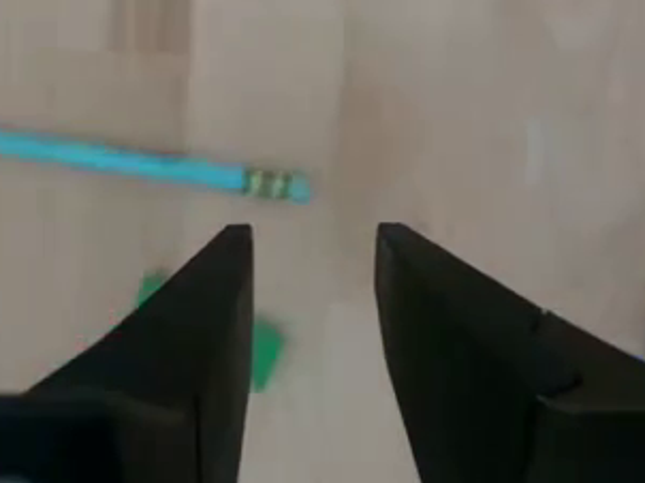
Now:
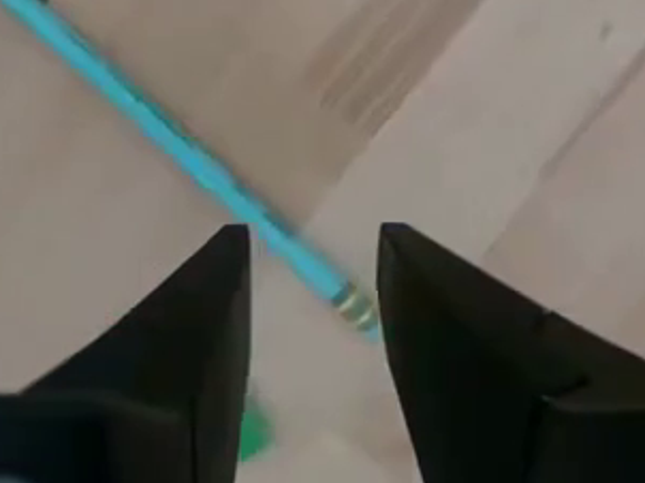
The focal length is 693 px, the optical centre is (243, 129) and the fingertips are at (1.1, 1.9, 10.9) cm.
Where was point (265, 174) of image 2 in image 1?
[132, 130]
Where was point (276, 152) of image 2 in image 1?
[129, 109]
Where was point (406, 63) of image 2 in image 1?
out of view
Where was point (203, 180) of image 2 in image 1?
[90, 163]
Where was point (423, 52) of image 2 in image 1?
out of view
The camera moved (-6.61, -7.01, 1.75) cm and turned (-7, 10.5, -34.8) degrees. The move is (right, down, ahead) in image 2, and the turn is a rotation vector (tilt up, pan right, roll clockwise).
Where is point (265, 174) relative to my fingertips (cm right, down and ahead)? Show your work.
Match in image 1: (132, 130)
Lens distortion: small
Without the rotation = (132, 130) rotated by (7, -10.5, 34.8) degrees = (49, -59)
Shift in y = -59 - 174 = -233 px
Pixels from centre = -59 - 129 = -188 px
Depth = (focal length × move down - pixels from centre × move ahead) / shift = (693 × (-7.01) - (-188) × 1.75) / (-233) = (-4857.93 - (-329)) / (-233) = -4528.93 / (-233) = 19.4 cm
Right of the camera = (x - centre x) × depth / focal length = (265 - 243) × 19.4 / 693 = 0.6 cm
Down from the camera = (y - centre y) × depth / focal length = (174 - 129) × 19.4 / 693 = 1.3 cm
From the fingertips = (right, down, depth) - fingertips = (0.6, 1.3, 19.4) - (1.1, 1.9, 10.9) = (-0.5, -0.6, 8.5) cm
If I closed now, would that point be between the fingertips? no
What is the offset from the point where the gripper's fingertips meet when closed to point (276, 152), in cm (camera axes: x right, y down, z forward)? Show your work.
Match in image 1: (129, 109)
Lens distortion: small
Without the rotation = (129, 109) rotated by (7, -10.5, 34.8) degrees = (58, -79)
Shift in y = -79 - 152 = -231 px
Pixels from centre = -79 - 129 = -208 px
Depth = (focal length × move down - pixels from centre × move ahead) / shift = (693 × (-7.01) - (-208) × 1.75) / (-231) = (-4857.93 - (-364)) / (-231) = -4493.93 / (-231) = 19.5 cm
Right of the camera = (x - centre x) × depth / focal length = (276 - 243) × 19.5 / 693 = 0.9 cm
Down from the camera = (y - centre y) × depth / focal length = (152 - 129) × 19.5 / 693 = 0.6 cm
From the fingertips = (right, down, depth) - fingertips = (0.9, 0.6, 19.5) - (1.1, 1.9, 10.9) = (-0.2, -1.3, 8.6) cm
If I closed now, would that point be between the fingertips? no
